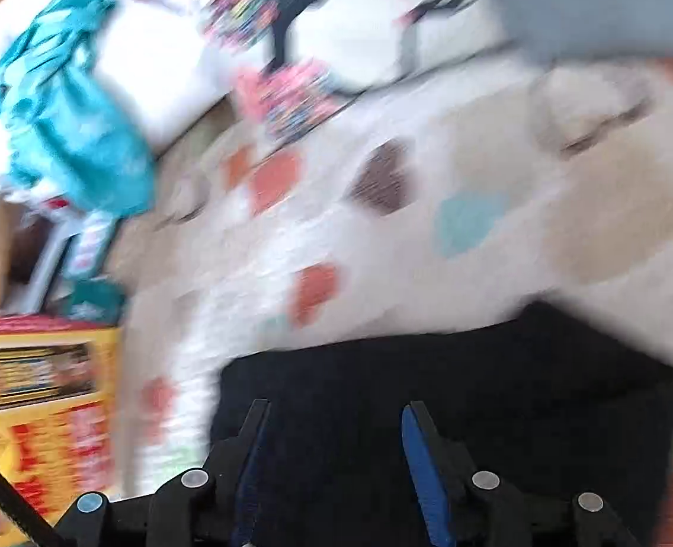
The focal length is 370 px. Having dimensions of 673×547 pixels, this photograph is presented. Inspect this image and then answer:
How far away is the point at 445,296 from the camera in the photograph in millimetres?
246

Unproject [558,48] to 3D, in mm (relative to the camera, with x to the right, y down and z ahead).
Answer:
(191, -204, 231)

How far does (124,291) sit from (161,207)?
0.491 feet

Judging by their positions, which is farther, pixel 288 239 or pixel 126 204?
pixel 126 204

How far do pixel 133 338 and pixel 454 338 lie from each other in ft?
1.36

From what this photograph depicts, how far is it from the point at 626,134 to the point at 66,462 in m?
0.64

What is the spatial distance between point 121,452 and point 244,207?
1.210ft

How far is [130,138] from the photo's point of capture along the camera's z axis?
522mm

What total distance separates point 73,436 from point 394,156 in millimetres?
483

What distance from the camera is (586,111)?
0.21 metres

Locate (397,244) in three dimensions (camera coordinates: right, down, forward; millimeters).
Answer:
(49, -24, 292)

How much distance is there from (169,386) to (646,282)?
47.4cm

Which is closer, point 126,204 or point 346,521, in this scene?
point 346,521

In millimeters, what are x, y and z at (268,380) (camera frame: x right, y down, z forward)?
(-53, 82, 270)

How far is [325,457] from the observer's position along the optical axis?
21.8 cm

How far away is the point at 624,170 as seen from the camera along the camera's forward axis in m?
0.18

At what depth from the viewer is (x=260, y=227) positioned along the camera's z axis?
0.42m

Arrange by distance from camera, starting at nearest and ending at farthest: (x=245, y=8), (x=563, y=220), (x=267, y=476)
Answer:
(x=563, y=220) → (x=267, y=476) → (x=245, y=8)

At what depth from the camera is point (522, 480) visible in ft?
0.47

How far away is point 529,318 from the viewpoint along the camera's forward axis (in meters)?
0.18

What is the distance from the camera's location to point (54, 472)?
283mm

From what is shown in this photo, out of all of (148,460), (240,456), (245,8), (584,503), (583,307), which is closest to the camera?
(584,503)
